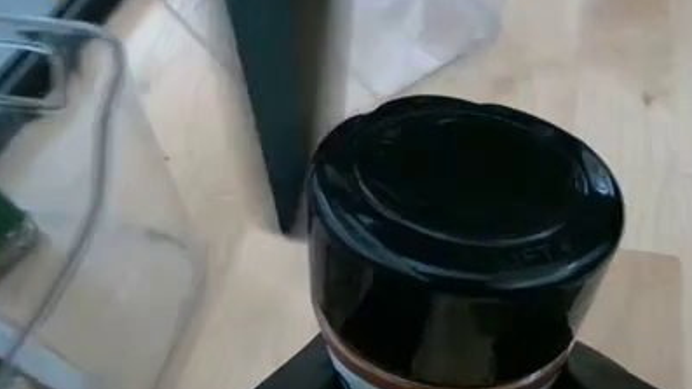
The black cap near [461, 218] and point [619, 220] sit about 2.1 cm from each other.
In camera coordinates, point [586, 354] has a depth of 8.5 cm.
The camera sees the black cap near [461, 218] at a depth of 7.0 cm.
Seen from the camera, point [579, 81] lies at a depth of 29.4 cm.
